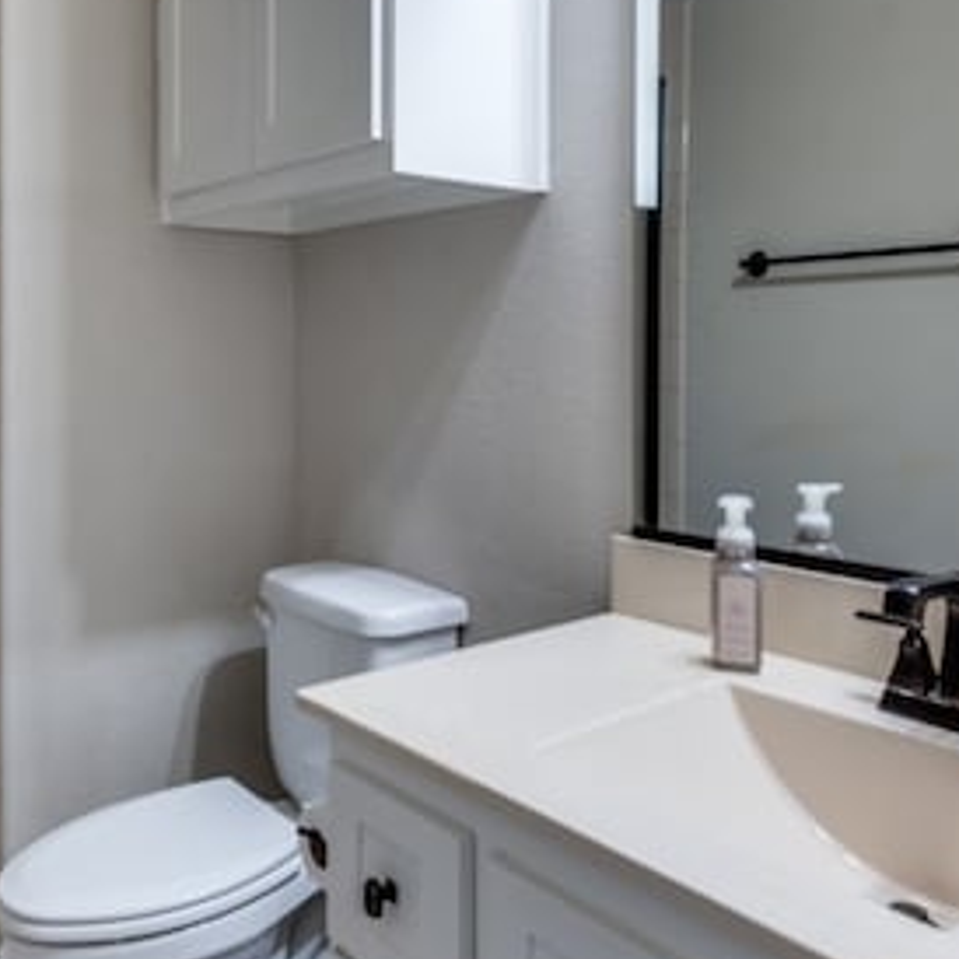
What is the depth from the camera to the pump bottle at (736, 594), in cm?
110.5
